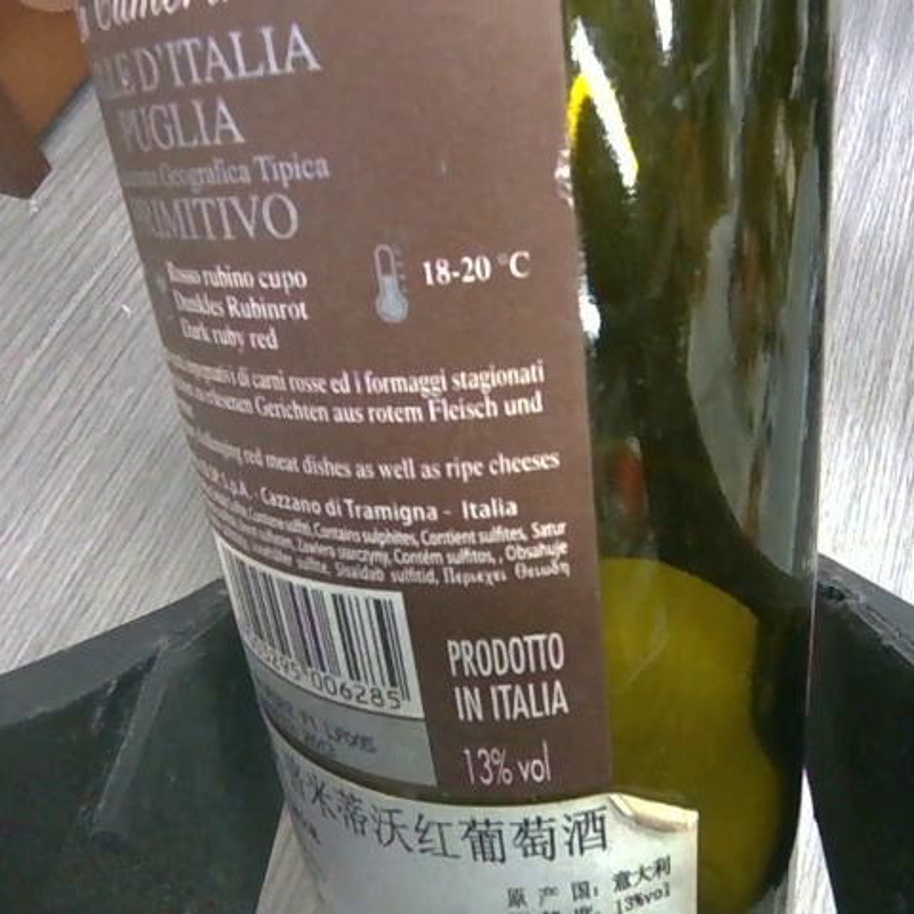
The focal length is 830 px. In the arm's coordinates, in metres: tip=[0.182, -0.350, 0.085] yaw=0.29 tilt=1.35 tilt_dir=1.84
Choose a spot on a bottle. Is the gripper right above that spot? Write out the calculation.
Bottle: at (476, 200)
Spot straight below the gripper: (549, 560)
Error right in the picture ≈ -0.014 m
Error up in the picture ≈ -0.007 m (as if seen from straight overhead; perspective puts the point's pixel above the landing spot)
Picture right, in the arm's axes = (cos(yaw), sin(yaw)) = (cos(0.29), sin(0.29)) = (0.958, 0.286)
Picture up, in the arm's axes = (-sin(yaw), cos(yaw)) = (-0.286, 0.958)
Move = error right * picture right + error up * picture up = -0.014 * (0.958, 0.286) + (-0.007) * (-0.286, 0.958) = (-0.011, -0.011) m
Goal = tip + move = (0.182, -0.350) + (-0.011, -0.011) = (0.171, -0.361) m
Distance to move = sqrt((-0.011)^2 + (-0.011)^2) = 0.016 m
Lined up (within 0.02 m)? 0.016 < 0.02, so yes
